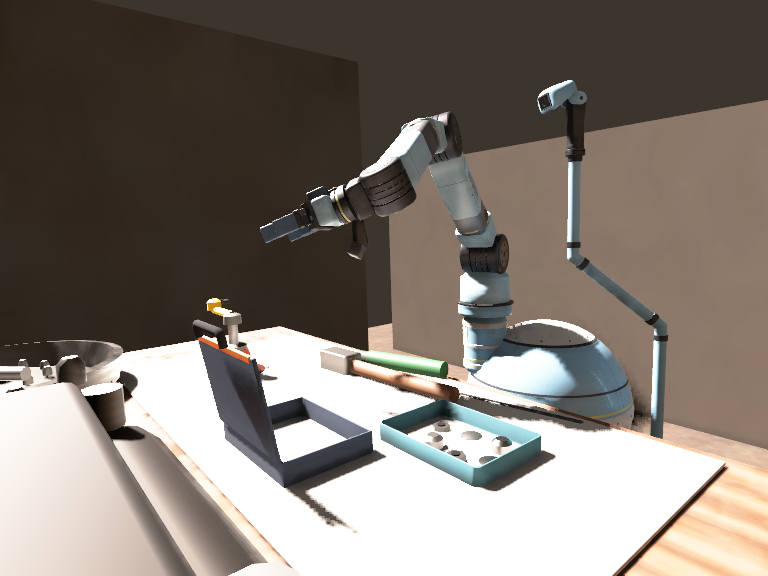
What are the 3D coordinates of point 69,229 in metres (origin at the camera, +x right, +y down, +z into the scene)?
(-1.623, -0.302, 2.492)

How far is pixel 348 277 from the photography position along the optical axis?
363.0cm

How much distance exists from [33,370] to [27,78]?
2074 mm

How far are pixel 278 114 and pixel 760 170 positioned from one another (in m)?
2.662

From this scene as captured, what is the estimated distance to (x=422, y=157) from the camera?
958 mm

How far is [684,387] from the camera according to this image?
8.280 ft

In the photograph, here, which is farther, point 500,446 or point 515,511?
point 500,446

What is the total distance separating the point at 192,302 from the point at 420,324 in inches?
73.37

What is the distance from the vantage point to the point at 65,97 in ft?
8.000

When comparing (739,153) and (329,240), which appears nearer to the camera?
(739,153)

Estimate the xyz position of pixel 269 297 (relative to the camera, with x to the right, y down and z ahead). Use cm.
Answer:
(-76.6, 6.4, 323.3)

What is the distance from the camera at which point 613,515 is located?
481mm

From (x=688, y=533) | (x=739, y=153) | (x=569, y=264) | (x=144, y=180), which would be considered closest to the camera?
(x=688, y=533)

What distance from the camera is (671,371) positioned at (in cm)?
256.5

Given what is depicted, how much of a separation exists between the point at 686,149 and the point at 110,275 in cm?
306.4

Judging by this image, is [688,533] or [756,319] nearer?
[688,533]

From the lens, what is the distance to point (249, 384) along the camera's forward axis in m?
0.544

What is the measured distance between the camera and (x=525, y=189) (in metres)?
3.135

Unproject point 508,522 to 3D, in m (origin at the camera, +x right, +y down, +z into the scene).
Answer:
(0.123, 0.231, 0.476)

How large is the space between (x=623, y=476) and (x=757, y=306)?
88.18 inches

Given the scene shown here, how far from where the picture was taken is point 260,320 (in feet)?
10.513

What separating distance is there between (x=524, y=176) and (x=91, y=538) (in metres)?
3.281

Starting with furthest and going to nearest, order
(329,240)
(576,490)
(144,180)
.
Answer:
(329,240) → (144,180) → (576,490)
